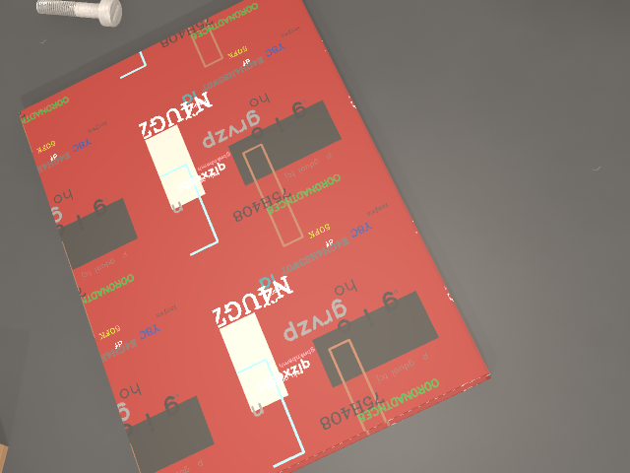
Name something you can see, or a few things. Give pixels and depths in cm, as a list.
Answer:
- bolt (85,10): 56.9 cm

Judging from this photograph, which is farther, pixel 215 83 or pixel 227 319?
pixel 215 83

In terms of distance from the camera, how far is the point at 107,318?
0.502 m

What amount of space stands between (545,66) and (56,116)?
0.806 ft

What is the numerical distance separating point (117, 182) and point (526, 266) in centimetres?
20.1

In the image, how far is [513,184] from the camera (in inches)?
19.39

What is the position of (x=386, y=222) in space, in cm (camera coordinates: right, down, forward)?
(3.2, -0.6, 48.9)

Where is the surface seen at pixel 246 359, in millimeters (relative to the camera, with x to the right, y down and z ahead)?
(-31, 55, 480)

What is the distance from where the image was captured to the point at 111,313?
0.503m

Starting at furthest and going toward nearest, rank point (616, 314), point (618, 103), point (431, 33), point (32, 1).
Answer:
1. point (32, 1)
2. point (431, 33)
3. point (618, 103)
4. point (616, 314)

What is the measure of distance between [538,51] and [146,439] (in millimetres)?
257

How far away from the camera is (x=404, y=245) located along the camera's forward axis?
19.00 inches

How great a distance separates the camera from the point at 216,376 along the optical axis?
48.0 centimetres

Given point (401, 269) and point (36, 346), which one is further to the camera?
point (36, 346)

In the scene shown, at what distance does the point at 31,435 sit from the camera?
50.1cm

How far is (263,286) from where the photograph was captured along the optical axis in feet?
1.610

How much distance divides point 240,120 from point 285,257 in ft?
0.252

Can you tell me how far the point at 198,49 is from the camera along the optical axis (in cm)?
54.5
